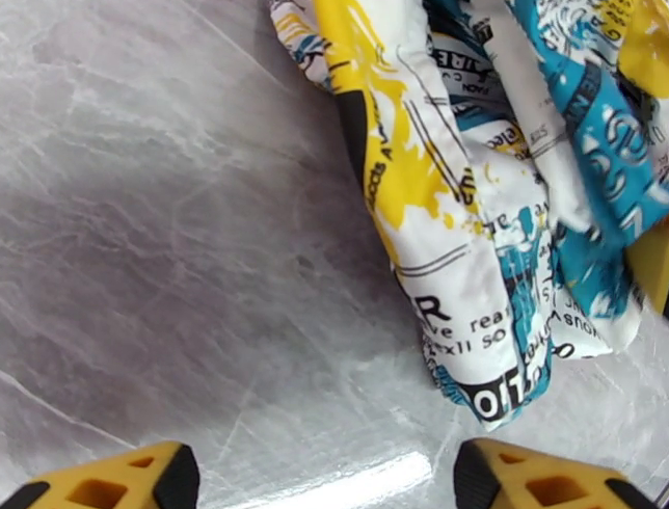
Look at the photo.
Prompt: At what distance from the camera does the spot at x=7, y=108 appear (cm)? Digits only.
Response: 11.8

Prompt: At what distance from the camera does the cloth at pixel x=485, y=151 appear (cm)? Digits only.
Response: 12.9

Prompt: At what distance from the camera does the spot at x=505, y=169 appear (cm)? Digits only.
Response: 12.6

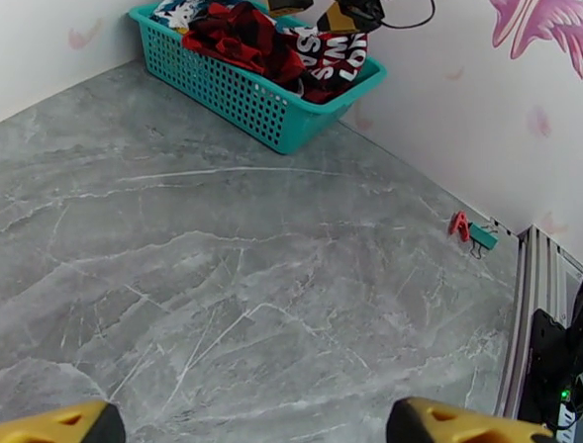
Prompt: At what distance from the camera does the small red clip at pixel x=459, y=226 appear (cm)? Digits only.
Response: 56.8

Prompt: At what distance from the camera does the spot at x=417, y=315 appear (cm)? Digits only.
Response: 43.8

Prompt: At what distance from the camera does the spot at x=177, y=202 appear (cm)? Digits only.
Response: 44.3

